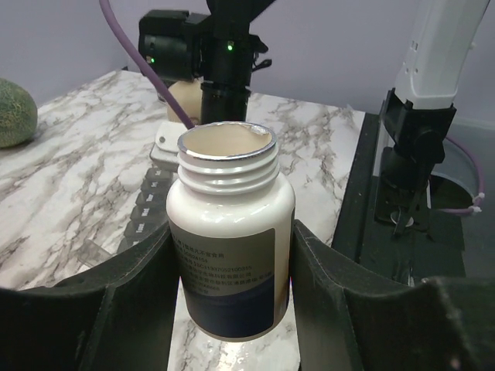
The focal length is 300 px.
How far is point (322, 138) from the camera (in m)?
0.596
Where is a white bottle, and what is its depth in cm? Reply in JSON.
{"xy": [230, 200], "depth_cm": 10.1}
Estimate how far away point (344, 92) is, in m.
0.724
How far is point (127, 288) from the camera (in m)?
0.081
